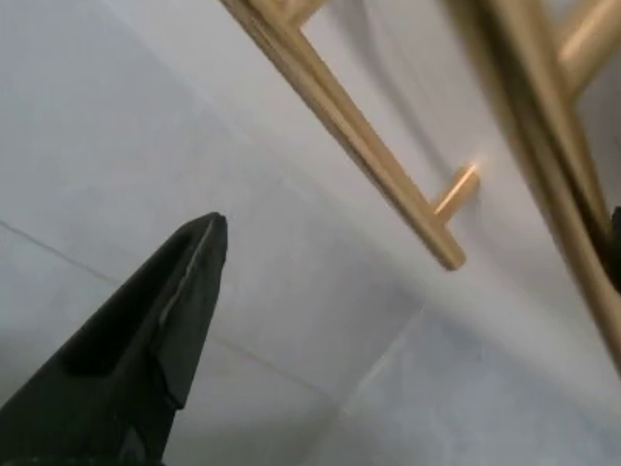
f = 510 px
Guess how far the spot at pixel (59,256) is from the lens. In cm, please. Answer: 55.7 centimetres.
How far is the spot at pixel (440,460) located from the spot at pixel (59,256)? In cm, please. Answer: 57.9 centimetres.
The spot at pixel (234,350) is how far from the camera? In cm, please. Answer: 70.5 centimetres.
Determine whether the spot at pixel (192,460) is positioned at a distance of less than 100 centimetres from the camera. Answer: Yes.
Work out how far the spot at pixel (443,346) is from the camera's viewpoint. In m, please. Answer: 0.821 metres.
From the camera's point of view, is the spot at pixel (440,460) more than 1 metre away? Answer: No.
